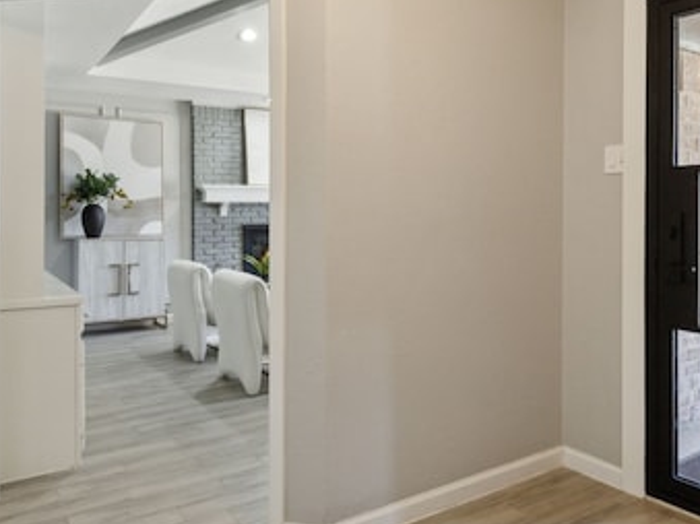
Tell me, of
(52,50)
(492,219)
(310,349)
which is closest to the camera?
(310,349)

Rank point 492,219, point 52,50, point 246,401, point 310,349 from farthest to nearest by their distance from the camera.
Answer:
point 52,50
point 246,401
point 492,219
point 310,349

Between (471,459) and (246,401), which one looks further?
(246,401)

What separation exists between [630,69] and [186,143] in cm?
521

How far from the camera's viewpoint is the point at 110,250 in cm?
624

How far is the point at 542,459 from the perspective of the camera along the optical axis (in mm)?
2804

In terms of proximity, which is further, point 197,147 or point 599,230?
point 197,147

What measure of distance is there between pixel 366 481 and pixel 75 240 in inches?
190

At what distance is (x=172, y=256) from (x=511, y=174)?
4844mm

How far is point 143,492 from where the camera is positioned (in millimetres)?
2713

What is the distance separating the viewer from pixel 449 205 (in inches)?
95.9

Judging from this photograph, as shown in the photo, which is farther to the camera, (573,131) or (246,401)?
(246,401)

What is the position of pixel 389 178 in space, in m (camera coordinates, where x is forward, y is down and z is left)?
(2.26, -0.32, -0.15)

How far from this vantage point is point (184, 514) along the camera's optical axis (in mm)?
2510

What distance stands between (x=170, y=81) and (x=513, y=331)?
15.7ft

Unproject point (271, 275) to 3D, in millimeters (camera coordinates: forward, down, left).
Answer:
(2212, 42, 278)

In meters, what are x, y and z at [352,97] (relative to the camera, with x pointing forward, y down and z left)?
(2.14, -0.59, -0.01)

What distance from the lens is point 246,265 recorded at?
700 centimetres

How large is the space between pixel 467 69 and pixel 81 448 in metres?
2.47

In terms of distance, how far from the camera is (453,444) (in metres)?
2.53

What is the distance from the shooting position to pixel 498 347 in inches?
104

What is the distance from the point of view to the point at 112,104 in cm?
627

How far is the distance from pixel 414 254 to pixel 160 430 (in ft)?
6.34
